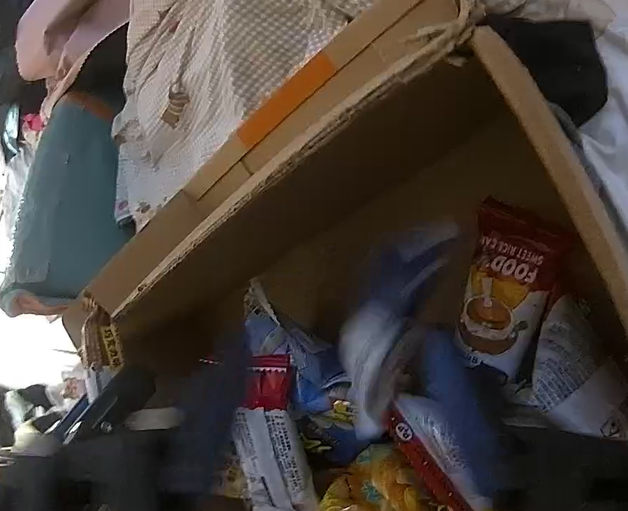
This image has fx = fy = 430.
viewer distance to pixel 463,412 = 3.3 inches.
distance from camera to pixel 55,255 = 21.7 inches.
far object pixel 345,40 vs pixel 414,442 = Pixel 345,40.
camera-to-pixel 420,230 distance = 8.0 inches.
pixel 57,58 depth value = 28.4 inches.
